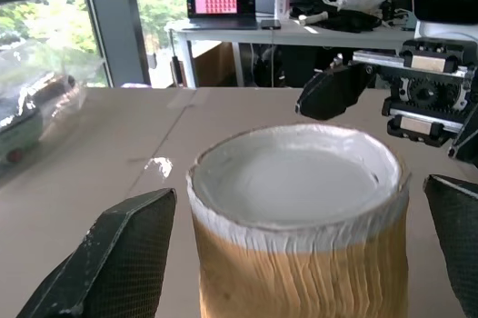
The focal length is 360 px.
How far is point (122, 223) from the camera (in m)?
0.07
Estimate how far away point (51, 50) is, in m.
0.54
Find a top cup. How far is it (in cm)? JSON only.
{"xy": [300, 259], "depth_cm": 7.5}
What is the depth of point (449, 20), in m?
0.19
